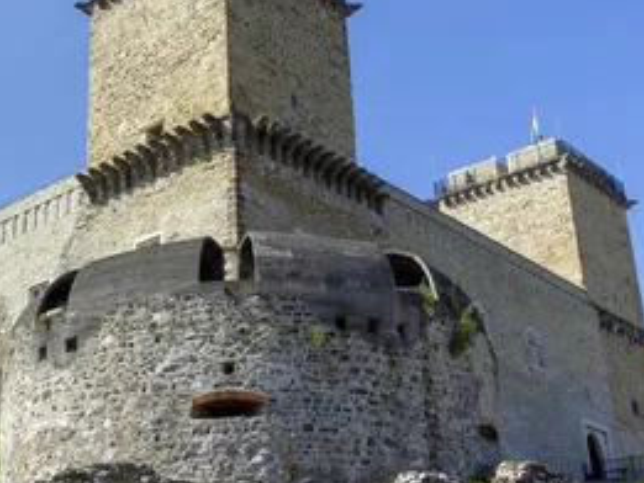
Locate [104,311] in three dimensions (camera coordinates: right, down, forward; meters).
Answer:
(-3.86, 1.26, 21.28)

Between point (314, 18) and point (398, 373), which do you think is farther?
point (314, 18)

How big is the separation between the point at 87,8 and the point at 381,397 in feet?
57.5

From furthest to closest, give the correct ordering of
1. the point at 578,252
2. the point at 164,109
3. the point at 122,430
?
the point at 578,252, the point at 164,109, the point at 122,430

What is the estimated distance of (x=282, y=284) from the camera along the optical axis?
20.9m

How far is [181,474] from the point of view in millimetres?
19481

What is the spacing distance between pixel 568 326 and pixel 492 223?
7607 millimetres

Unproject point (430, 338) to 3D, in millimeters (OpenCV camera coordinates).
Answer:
(1897, 1720, 21854)

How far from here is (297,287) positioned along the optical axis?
68.8ft

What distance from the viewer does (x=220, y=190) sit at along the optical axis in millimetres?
27051

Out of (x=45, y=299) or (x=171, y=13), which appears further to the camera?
(x=171, y=13)

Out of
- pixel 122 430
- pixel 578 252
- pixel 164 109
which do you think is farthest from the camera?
pixel 578 252

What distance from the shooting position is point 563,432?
39328 millimetres

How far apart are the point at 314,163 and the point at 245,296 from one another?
982 centimetres

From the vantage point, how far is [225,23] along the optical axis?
29488mm

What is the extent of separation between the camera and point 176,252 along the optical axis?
21849mm

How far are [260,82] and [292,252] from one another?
9.22 metres

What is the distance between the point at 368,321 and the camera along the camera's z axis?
21.1m

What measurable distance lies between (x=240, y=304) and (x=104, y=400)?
286 cm

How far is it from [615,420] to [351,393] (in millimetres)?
25295

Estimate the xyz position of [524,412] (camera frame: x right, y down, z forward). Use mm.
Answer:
(5985, 5111, 37290)

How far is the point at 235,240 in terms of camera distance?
85.9 ft

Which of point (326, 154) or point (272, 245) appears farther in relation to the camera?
point (326, 154)
